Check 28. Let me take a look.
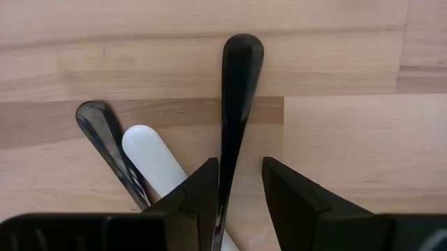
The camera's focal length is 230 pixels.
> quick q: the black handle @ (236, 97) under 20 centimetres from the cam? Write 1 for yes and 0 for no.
1
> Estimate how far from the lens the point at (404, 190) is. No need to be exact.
11 centimetres.
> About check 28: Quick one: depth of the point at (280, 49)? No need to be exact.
10 centimetres.
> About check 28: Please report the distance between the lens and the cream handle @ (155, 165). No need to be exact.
11 centimetres.
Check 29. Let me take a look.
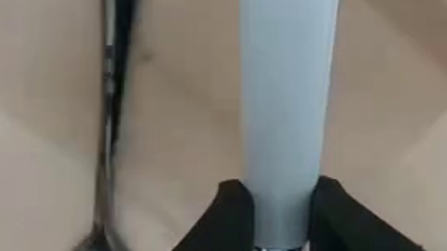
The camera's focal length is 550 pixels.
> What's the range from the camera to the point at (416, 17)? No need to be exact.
13 centimetres.
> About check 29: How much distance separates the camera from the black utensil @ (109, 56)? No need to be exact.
14 centimetres.
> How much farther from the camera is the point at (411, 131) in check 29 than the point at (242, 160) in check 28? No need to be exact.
4 centimetres.
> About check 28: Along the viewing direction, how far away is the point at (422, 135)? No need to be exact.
10 centimetres.
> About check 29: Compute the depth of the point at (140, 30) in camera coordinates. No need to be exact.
13 centimetres.
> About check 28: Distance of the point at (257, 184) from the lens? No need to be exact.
11 centimetres.
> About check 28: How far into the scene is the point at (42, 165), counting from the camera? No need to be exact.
11 centimetres.
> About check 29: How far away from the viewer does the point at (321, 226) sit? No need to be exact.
9 centimetres.
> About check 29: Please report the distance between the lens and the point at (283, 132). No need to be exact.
9 centimetres.
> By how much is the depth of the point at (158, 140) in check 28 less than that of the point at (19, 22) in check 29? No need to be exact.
3 centimetres.
